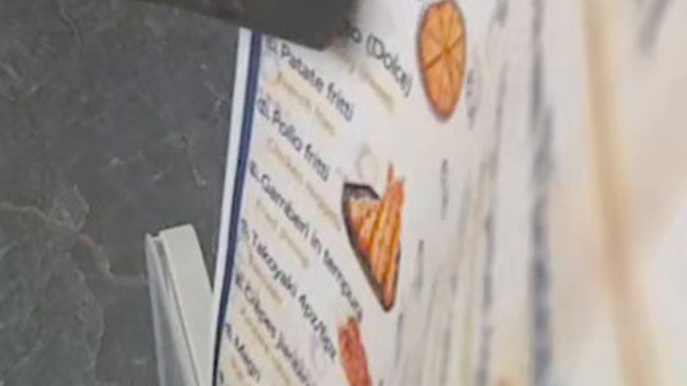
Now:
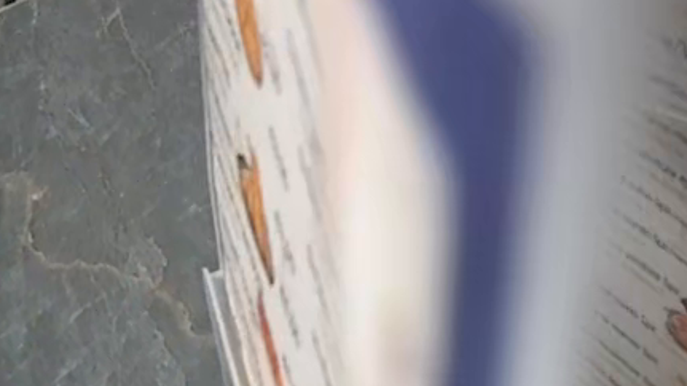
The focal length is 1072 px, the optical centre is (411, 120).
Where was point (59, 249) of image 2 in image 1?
out of view
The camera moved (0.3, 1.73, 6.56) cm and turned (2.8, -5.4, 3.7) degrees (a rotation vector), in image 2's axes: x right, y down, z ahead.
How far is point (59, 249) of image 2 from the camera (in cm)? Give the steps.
Same point in image 1: out of view, so can't triangulate
Depth by eye ≈ 51.5 cm
